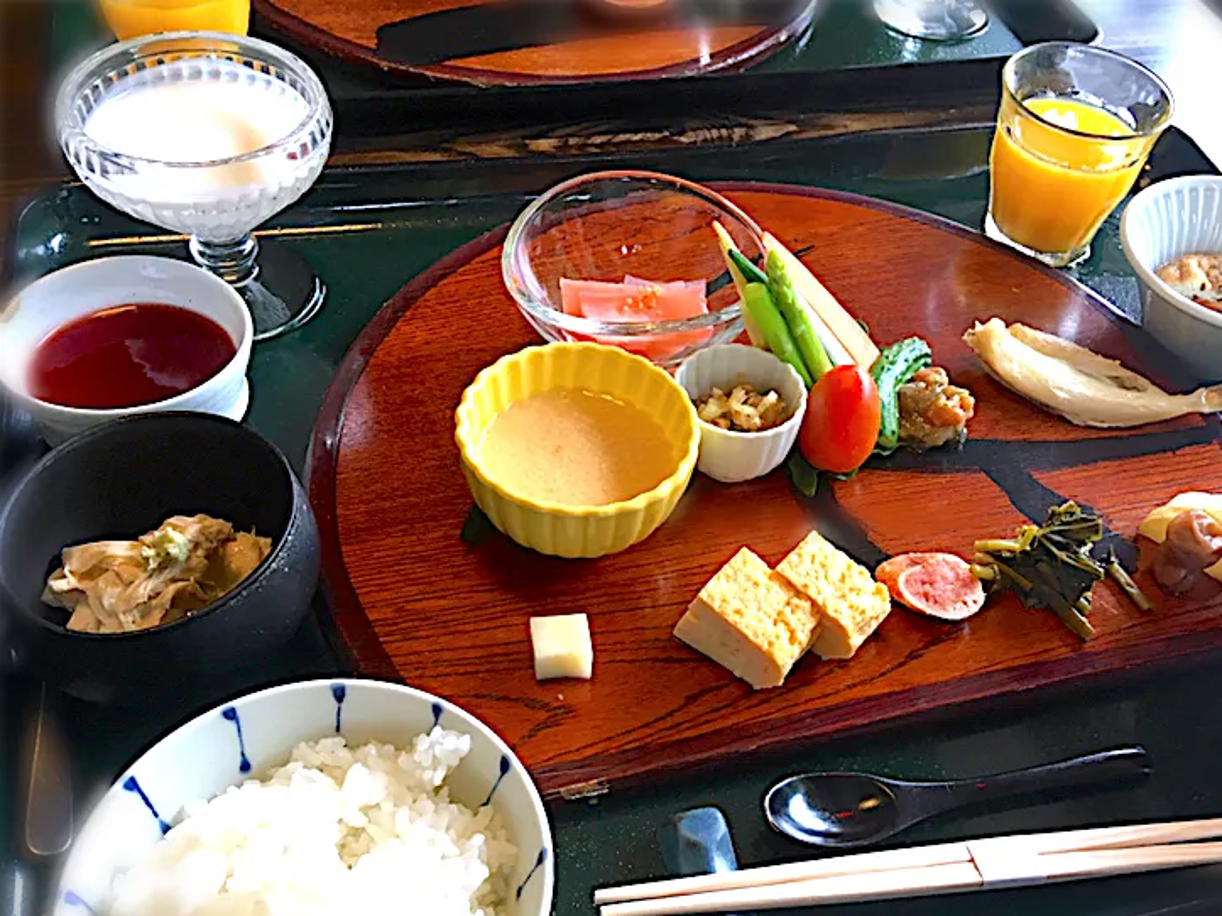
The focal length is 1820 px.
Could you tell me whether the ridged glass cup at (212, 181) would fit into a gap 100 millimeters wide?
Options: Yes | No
Yes
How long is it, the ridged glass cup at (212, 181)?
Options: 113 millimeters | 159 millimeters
113 millimeters
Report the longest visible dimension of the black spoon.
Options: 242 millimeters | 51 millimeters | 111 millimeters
111 millimeters
